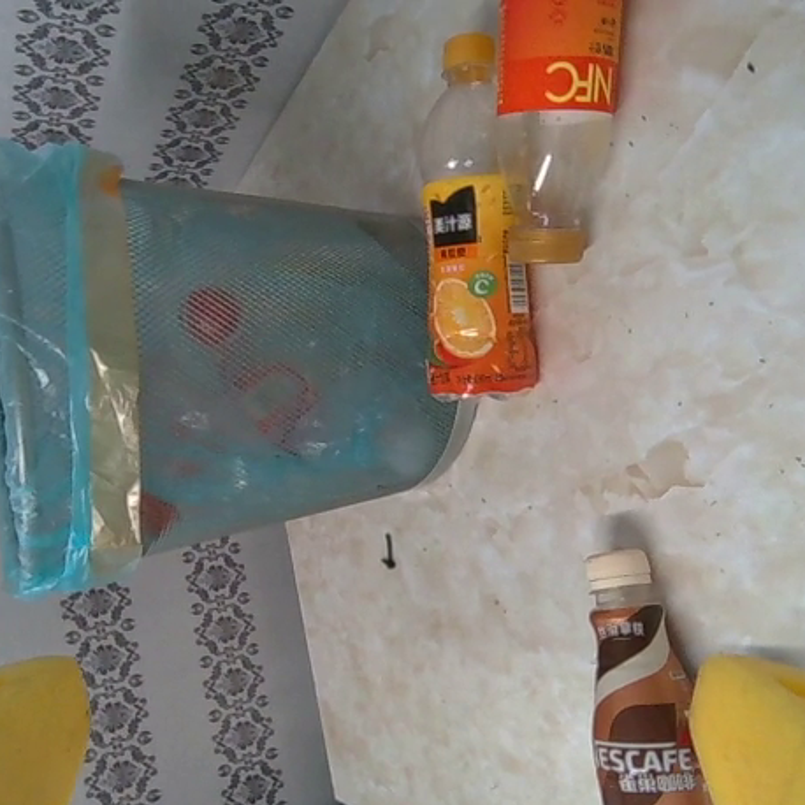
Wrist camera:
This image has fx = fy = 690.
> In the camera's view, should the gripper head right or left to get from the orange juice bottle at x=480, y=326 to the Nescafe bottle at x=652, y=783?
right
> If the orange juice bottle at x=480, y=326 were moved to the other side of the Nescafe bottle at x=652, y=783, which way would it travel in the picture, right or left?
right
